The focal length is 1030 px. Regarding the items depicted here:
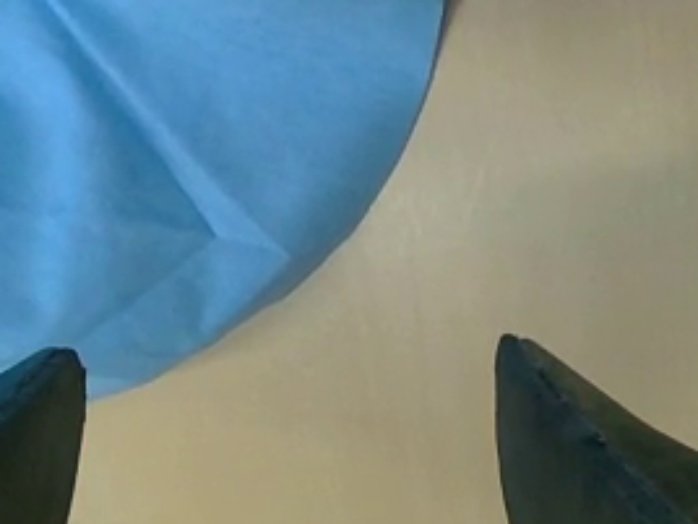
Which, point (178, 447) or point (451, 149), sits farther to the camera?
point (178, 447)

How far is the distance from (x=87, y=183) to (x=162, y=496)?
0.11 m

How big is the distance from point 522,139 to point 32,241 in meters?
0.11

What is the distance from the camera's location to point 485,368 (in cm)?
24.1

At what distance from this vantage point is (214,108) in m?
0.23

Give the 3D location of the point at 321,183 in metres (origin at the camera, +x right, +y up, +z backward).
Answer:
(-0.006, 0.017, -0.228)

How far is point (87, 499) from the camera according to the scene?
0.32 meters

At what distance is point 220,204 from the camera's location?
0.23 m

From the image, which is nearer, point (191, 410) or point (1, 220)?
point (1, 220)

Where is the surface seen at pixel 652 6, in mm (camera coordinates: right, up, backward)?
(57, 48, -195)

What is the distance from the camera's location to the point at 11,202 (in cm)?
23.2

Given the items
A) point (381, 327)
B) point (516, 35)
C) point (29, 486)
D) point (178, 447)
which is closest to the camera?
point (29, 486)

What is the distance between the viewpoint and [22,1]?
23.0 centimetres

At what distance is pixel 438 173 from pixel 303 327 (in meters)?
0.06

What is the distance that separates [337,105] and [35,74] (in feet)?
0.23

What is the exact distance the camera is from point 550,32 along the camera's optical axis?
20.4 centimetres

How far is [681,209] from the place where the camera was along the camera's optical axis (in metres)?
0.21

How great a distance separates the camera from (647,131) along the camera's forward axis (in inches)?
8.04

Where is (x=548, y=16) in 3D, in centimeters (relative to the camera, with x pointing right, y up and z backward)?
(3.9, 4.9, -20.4)

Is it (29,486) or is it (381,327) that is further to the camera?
(381,327)

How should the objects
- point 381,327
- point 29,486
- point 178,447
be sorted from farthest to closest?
point 178,447 → point 381,327 → point 29,486

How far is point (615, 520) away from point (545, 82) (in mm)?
135

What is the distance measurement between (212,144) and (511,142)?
66 mm
